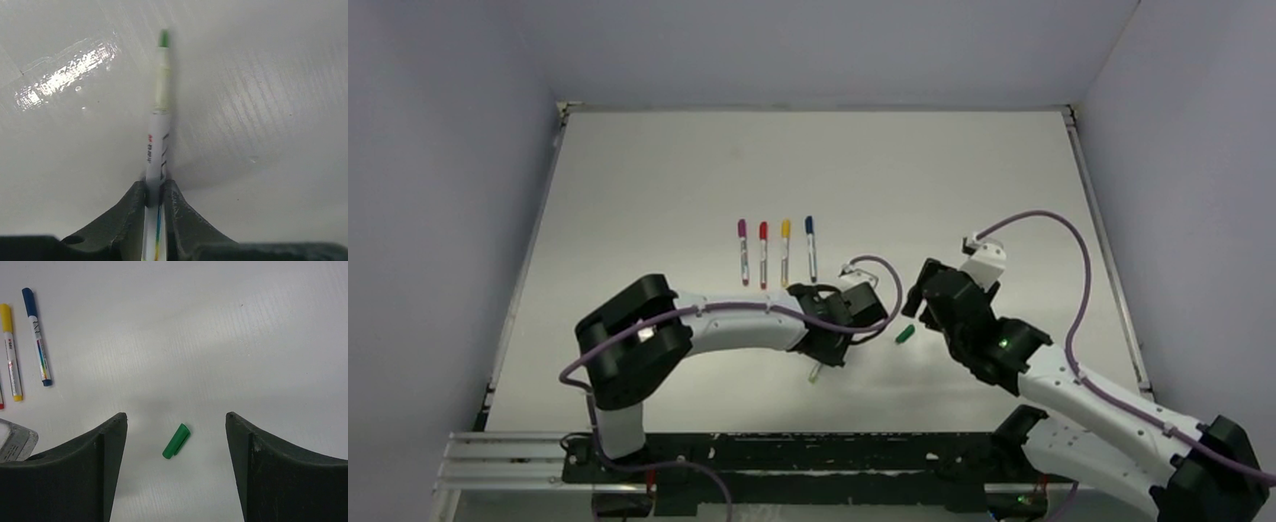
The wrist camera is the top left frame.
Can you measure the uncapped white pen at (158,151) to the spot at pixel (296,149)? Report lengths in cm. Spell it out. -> Seven centimetres.
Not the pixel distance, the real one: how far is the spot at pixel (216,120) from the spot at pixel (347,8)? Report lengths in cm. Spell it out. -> Seven centimetres.
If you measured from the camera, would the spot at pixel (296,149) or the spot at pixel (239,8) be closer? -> The spot at pixel (239,8).
